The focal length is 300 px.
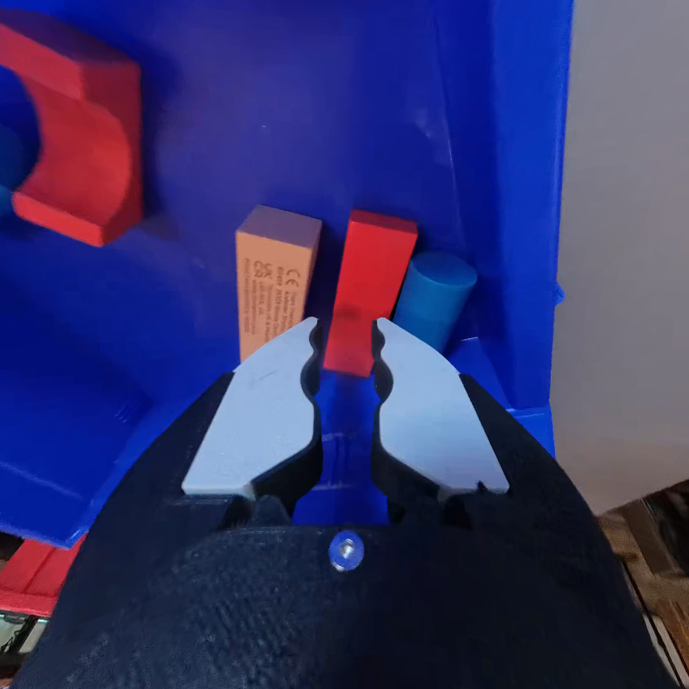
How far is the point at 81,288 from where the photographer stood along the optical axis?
180 millimetres

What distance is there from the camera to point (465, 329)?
17.0cm

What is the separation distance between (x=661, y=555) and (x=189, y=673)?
2650 mm

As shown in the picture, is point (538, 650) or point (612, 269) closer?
point (538, 650)

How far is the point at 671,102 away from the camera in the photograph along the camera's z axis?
9.9 centimetres

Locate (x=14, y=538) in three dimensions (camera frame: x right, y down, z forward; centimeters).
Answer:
(-230.3, 135.5, 217.3)

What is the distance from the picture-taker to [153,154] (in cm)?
12.6

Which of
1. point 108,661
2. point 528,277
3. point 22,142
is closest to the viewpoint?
point 108,661

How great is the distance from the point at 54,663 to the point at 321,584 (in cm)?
3.7

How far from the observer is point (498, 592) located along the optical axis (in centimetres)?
4.5

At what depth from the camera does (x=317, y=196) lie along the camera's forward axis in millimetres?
130

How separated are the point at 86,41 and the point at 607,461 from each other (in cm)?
39.3

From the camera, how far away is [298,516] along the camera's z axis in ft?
0.48

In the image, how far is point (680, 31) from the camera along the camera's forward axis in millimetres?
89

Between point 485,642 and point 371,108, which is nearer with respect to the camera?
point 485,642

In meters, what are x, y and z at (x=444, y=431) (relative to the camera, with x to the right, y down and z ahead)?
(0.025, 0.022, 0.076)

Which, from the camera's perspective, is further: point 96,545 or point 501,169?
point 501,169

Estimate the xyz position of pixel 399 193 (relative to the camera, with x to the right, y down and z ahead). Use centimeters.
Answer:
(2.3, -6.3, 12.6)

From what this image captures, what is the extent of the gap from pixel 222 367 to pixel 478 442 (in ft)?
0.61

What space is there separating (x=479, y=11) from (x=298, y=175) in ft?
0.25

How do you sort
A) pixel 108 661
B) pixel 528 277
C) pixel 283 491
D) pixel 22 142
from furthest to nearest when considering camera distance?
1. pixel 22 142
2. pixel 528 277
3. pixel 283 491
4. pixel 108 661

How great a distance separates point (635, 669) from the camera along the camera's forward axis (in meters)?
0.04

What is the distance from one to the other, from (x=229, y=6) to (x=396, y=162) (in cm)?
7.0
